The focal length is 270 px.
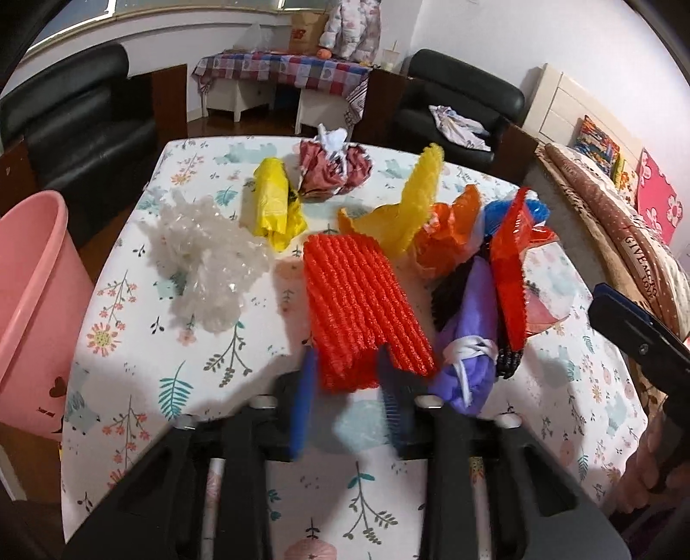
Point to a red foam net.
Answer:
(358,302)

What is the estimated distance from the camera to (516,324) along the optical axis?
119mm

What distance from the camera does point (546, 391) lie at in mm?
145

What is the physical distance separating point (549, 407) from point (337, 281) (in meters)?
0.179

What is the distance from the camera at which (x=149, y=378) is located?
0.103 metres

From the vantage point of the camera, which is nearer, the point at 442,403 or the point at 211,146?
the point at 442,403

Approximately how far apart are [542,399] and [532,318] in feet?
0.203

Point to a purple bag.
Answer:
(470, 340)

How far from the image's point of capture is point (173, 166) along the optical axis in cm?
20.8

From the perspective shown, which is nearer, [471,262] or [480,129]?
[471,262]

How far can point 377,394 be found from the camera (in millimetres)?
130

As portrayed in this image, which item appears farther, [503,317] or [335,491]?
[503,317]

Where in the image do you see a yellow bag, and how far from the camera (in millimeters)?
[272,203], 171 millimeters

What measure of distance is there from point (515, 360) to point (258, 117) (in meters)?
2.159

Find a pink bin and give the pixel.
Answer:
[30,302]

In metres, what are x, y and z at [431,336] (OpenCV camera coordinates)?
(0.054, 0.034, 0.161)

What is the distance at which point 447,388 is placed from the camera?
0.382 ft

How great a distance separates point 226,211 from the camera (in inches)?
7.58

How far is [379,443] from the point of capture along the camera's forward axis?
0.113 m

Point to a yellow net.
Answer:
[414,203]

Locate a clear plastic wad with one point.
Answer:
(203, 259)

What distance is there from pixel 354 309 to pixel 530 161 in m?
1.396

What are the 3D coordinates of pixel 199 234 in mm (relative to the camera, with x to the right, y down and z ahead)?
(-77, -26, 123)
